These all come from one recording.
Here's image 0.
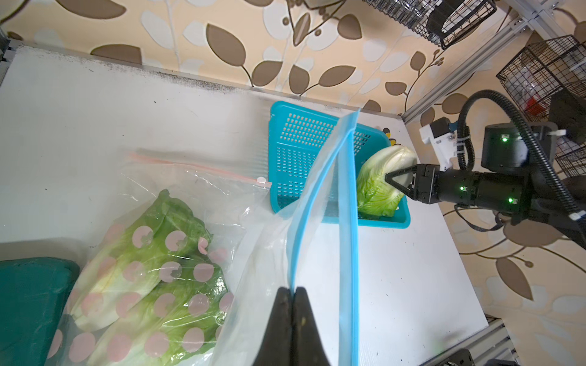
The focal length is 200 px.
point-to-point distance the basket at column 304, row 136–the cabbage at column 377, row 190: 8.8 in
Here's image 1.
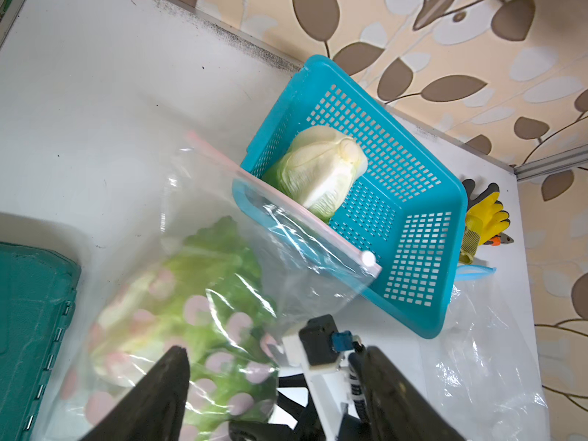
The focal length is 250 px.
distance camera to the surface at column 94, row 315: 10.7 in
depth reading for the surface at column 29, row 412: 8.3 in
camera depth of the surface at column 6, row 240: 9.8 in
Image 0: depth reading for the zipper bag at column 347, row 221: 3.9 in
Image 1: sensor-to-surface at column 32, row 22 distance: 11.8 in
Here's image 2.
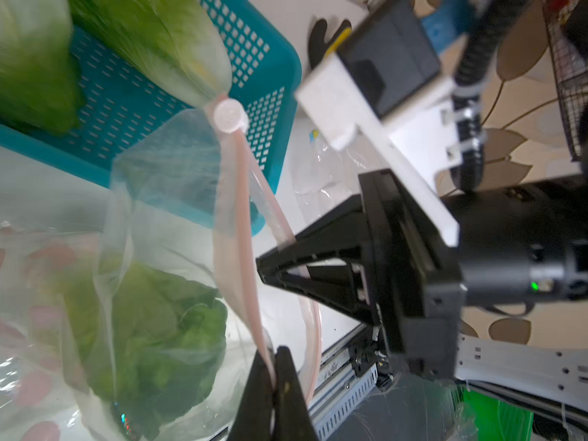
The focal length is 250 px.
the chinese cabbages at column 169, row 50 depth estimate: 10.0 in
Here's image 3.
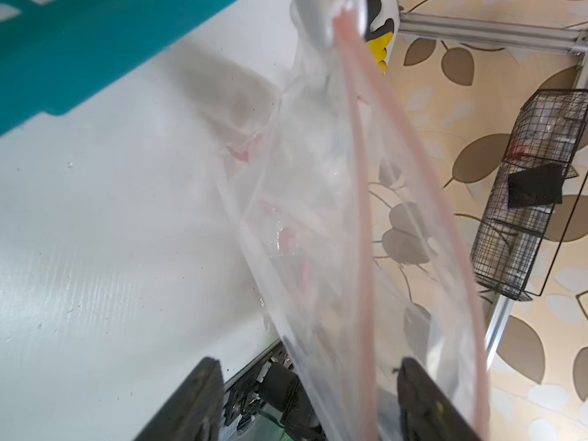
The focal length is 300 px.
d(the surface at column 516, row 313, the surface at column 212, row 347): 26.2 in
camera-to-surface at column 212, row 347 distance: 15.8 in
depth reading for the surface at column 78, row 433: 10.1 in
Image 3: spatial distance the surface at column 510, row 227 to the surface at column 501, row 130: 8.6 in
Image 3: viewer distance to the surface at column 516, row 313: 25.7 in
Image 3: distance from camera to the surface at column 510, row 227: 23.9 in
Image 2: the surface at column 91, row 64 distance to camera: 10.6 in
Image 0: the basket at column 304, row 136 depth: 21.6 in
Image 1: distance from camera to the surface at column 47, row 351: 8.8 in
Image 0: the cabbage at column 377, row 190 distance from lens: 18.3 in
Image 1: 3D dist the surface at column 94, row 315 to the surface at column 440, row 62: 26.7 in
